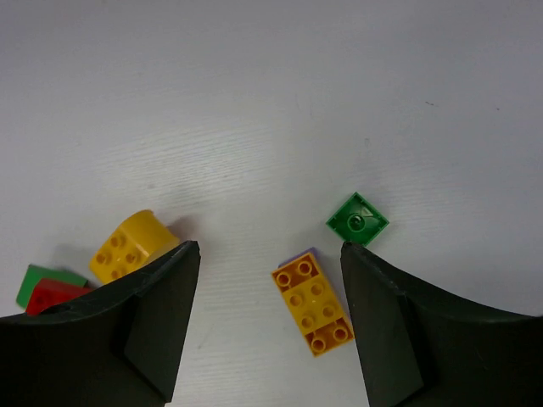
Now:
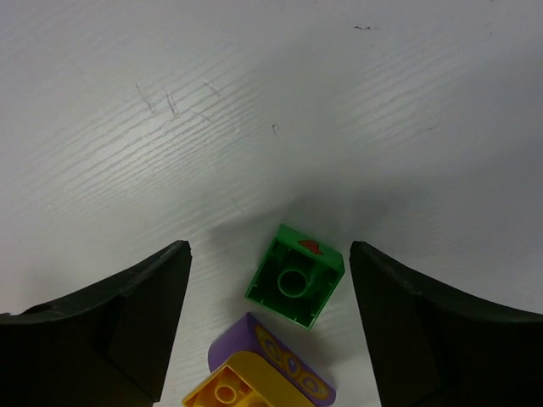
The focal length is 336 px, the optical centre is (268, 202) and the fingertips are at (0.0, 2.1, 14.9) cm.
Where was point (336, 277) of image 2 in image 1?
[382, 224]
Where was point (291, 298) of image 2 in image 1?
[354, 231]
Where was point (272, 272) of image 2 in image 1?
[344, 216]
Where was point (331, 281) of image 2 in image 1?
[379, 226]
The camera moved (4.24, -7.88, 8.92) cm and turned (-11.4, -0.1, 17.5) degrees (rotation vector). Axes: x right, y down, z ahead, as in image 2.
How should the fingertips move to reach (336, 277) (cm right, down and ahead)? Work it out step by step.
In image 1: (382, 224)
Lens distortion: small
Corrected for the turn = (382, 224) rotated by (11.4, 0.1, -17.5) degrees = (376, 122)
Disparity in y = 122 − 277 = -155 px
Pixels from centre = 122 − 202 = -80 px
Depth = (focal length × move down − pixels from centre × move ahead) / disparity = (336 × (-7.88) − (-80) × 8.92) / (-155) = (-2647.68 − (-713.6)) / (-155) = -1934.08 / (-155) = 12.5 cm
Right of the camera = (x − centre x) × depth / focal length = (336 − 268) × 12.5 / 336 = 2.5 cm
Down from the camera = (y − centre y) × depth / focal length = (277 − 202) × 12.5 / 336 = 2.8 cm
Offset = (right, down, depth) − fingertips = (2.5, 2.8, 12.5) − (0.0, 2.1, 14.9) = (2.5, 0.7, -2.4) cm
Between the fingers? maybe
